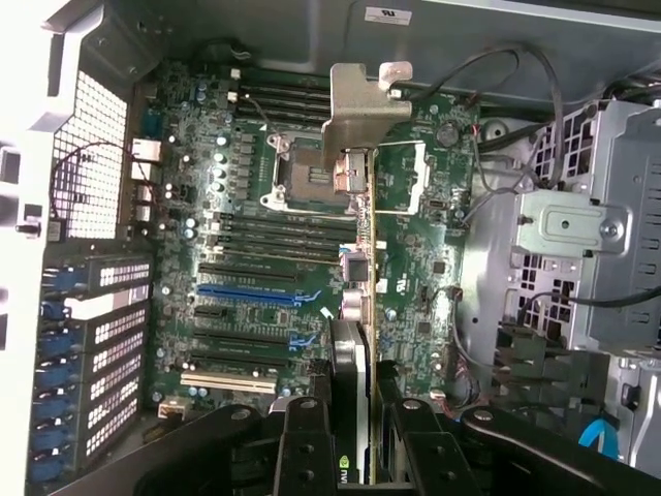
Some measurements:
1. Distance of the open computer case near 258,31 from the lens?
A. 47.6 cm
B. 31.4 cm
B
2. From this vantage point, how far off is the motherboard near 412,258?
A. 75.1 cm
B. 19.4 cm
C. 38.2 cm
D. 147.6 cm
C
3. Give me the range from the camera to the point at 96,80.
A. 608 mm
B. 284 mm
B
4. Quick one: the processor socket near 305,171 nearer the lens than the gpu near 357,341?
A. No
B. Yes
A
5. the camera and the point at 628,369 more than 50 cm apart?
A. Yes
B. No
B
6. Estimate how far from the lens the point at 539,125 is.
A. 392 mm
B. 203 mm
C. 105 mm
A
